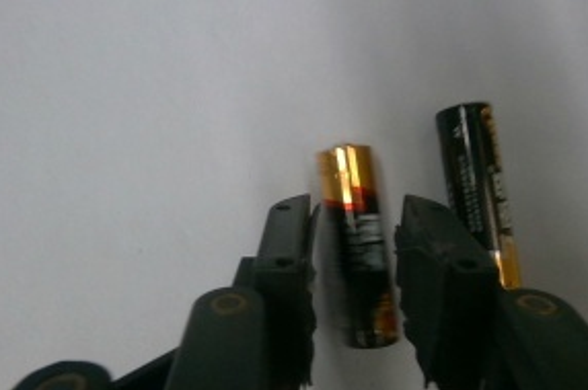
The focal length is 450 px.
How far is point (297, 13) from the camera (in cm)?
12.3
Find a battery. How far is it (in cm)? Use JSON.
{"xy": [354, 243], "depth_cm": 10.1}
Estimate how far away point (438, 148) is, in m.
0.122
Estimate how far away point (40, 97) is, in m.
0.121
